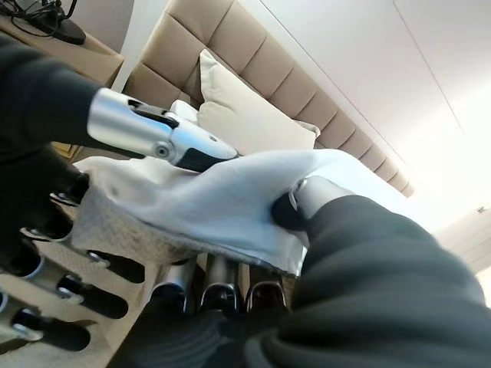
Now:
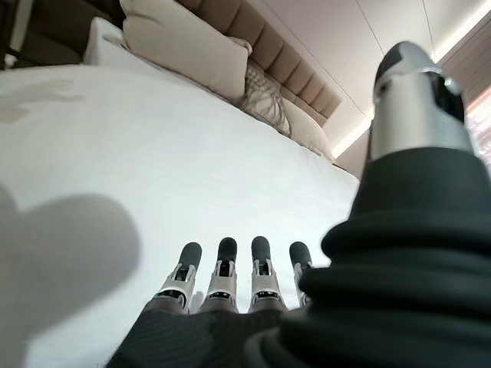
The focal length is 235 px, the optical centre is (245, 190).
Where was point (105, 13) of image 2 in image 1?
[187, 95]
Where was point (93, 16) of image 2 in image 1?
[175, 99]
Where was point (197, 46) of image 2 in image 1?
[266, 132]
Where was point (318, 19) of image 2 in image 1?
[398, 108]
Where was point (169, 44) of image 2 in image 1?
[237, 130]
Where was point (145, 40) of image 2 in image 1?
[215, 125]
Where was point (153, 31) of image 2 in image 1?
[225, 117]
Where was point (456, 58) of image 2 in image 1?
out of view
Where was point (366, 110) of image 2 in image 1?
[447, 202]
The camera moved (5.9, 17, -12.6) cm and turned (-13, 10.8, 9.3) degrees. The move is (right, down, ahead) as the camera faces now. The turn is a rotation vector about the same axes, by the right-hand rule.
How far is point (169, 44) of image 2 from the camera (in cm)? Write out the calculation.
Match in image 1: (237, 130)
Lens distortion: small
With the camera's turn undone = (237, 130) rotated by (13, -10.8, -9.3) degrees = (173, 72)
Parallax in y = 72 − 44 = 28 px
Pixels from centre = 72 − 190 = -118 px
Depth = (focal length × move down − pixels from centre × move ahead) / parallax = (235 × 17 − (-118) × (-12.6)) / 28 = (3995 − 1486.8) / 28 = 2508.2 / 28 = 89.6 cm
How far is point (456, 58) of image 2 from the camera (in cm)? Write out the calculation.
Match in image 1: out of view, so can't triangulate
Depth by eye ≈ 177.9 cm
